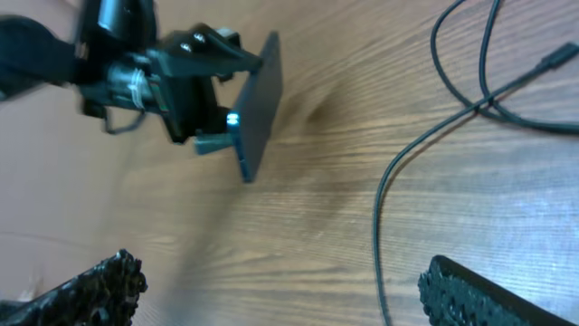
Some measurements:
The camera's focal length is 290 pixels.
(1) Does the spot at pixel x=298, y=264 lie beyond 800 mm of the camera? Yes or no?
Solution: No.
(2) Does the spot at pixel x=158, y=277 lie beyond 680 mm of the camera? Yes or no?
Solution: No.
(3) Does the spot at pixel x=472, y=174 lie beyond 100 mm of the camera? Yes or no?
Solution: Yes.
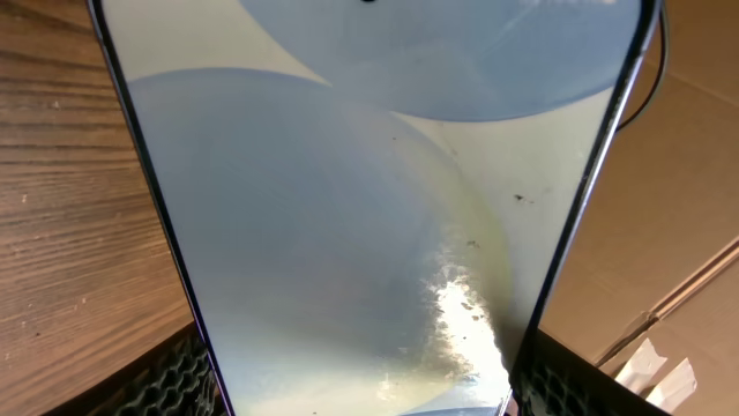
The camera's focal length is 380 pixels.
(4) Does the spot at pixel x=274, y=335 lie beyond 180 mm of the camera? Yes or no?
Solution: No.
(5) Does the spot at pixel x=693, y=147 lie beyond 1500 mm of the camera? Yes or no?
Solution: No.
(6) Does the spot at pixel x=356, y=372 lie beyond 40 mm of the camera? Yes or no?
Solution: Yes.
